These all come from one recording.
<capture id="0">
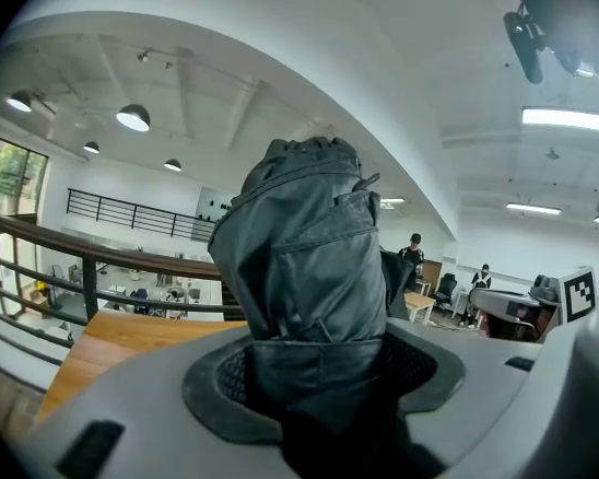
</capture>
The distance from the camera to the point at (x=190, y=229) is 18.2 ft.
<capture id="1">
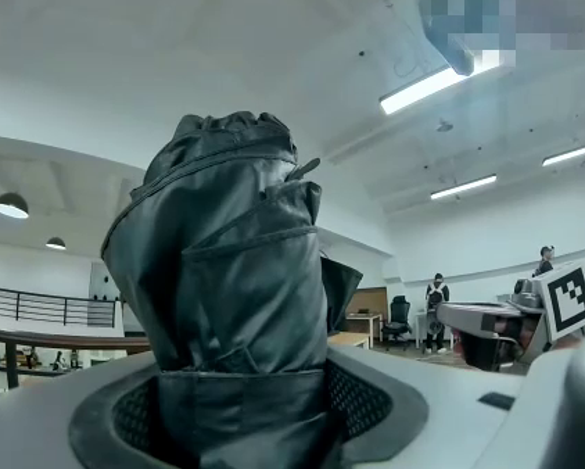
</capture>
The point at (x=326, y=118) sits 9.6 ft from the camera.
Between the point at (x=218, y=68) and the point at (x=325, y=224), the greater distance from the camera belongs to the point at (x=325, y=224).
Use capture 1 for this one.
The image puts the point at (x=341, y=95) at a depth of 8.4 ft.
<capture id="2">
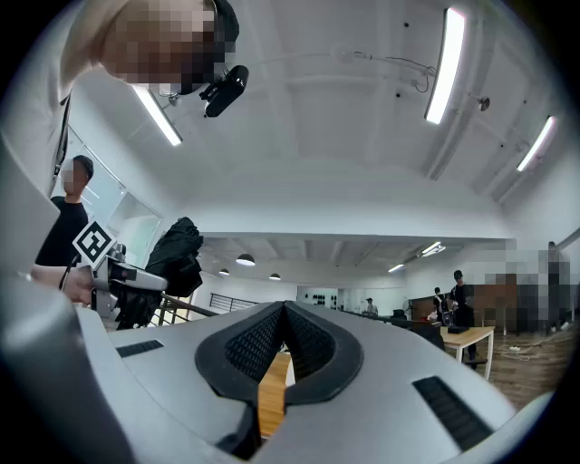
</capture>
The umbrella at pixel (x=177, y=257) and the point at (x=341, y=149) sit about 9.1 ft from each other.
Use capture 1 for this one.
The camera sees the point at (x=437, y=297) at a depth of 12.7 ft.
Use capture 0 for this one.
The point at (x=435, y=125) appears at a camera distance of 6.2 ft.
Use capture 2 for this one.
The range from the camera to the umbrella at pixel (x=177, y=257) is 0.7 ft.
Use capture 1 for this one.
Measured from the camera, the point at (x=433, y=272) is 15.8 ft away.
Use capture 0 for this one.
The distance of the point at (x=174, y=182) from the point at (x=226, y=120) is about 9.9 ft.
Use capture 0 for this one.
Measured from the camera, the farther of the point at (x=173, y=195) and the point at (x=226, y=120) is the point at (x=173, y=195).
